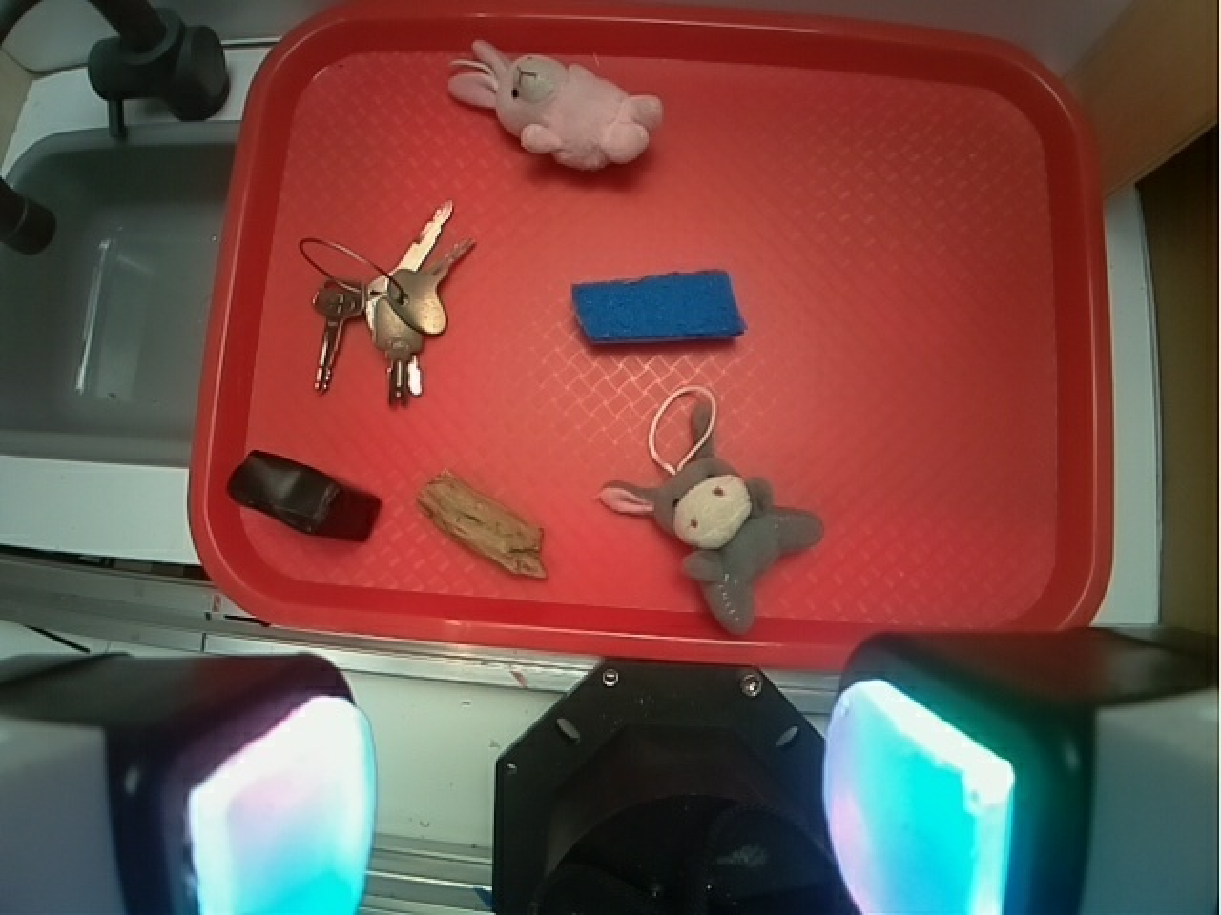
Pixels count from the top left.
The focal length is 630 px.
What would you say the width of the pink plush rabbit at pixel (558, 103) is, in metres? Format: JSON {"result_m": 0.043}
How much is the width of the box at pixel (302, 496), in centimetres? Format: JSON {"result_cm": 2.4}
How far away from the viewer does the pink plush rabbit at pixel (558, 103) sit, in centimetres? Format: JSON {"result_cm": 26.9}
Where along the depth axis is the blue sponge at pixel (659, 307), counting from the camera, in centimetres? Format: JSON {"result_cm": 27.0}
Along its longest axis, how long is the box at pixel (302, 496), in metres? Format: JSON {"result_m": 0.061}
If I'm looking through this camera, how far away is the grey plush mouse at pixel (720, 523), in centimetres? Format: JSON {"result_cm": 24.1}
